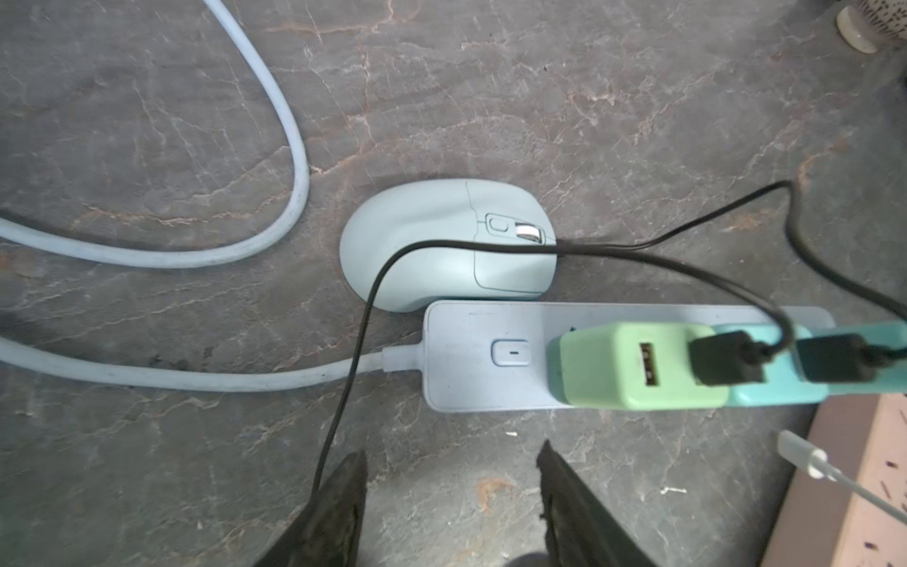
If I push the green adapter near x=619, y=365 from its left side, will it move toward the centre or away from the centre of the photo?
away from the centre
To get the wireless mouse near x=439, y=209 sliding away from the green adapter near x=619, y=365, which side of it do I hit, left or right, camera view?
right
